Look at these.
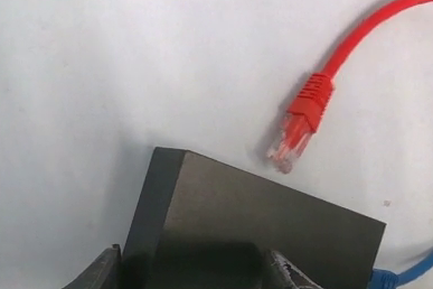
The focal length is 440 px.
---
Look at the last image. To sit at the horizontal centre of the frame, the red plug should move left.
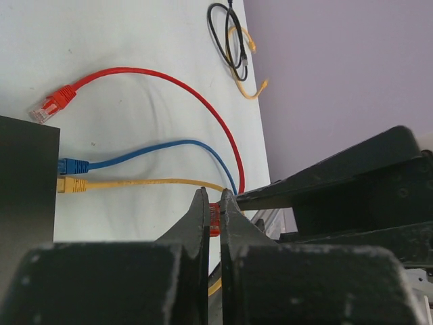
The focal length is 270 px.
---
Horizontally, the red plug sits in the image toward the left.
